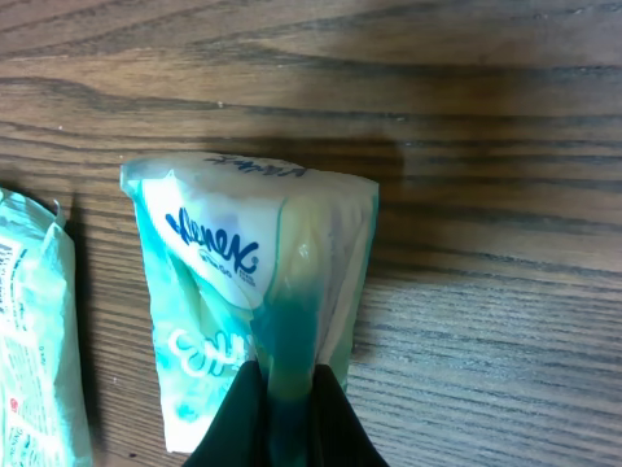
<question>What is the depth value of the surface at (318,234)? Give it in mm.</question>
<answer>About 66 millimeters</answer>
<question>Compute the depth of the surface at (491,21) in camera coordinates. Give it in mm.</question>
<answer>About 83 millimeters</answer>
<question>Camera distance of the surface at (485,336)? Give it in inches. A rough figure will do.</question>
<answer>About 4 inches</answer>
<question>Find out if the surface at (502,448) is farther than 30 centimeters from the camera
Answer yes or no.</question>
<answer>No</answer>
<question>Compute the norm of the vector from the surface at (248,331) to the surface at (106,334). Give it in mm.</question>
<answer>About 105 millimeters</answer>
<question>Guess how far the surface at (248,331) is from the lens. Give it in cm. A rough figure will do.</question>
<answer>About 8 centimeters</answer>
